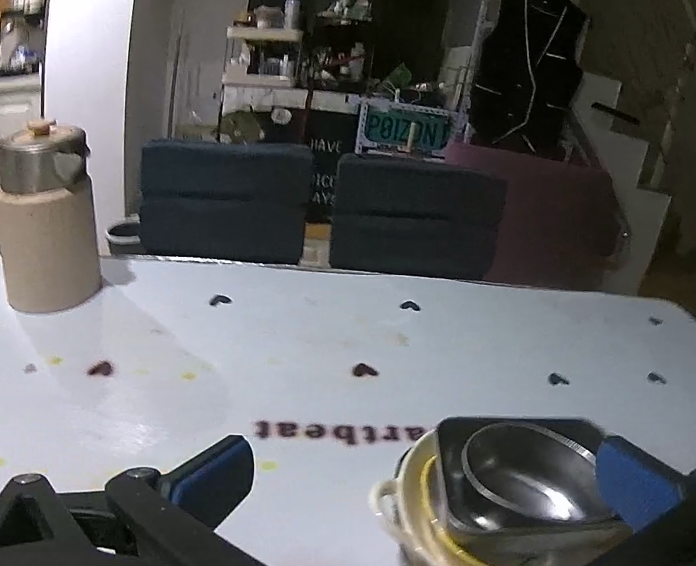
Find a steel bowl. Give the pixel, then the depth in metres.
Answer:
(523,480), 0.314 metres

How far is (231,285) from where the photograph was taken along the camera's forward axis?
2.284ft

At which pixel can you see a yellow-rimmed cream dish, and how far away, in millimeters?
(419, 514), 303 millimeters

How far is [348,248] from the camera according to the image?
1119 mm

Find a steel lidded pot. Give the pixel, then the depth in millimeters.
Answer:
(46, 222), 541 millimeters

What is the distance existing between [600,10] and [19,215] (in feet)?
7.29

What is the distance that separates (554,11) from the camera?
178.2 centimetres

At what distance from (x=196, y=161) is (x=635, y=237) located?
214.4cm

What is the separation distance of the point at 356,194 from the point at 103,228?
5.191 ft

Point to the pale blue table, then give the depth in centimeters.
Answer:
(301, 354), 56.7 centimeters

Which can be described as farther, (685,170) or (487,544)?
(685,170)

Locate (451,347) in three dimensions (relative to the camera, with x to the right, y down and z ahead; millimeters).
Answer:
(123, 77, 612)

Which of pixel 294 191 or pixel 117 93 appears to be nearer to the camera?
pixel 294 191

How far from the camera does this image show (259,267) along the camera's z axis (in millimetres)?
752

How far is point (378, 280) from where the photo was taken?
0.75 metres

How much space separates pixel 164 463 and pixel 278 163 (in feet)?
2.45

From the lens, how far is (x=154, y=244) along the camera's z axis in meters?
1.11

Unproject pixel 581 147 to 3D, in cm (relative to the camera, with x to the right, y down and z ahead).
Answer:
(100.4, -61.2, 207.1)

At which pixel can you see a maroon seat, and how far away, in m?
(558,215), 2.047 m

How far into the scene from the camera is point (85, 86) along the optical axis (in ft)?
6.17

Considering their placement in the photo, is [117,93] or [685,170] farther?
[685,170]

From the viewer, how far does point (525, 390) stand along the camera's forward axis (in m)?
0.55

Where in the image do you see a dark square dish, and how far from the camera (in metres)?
(461,507), 0.277 metres
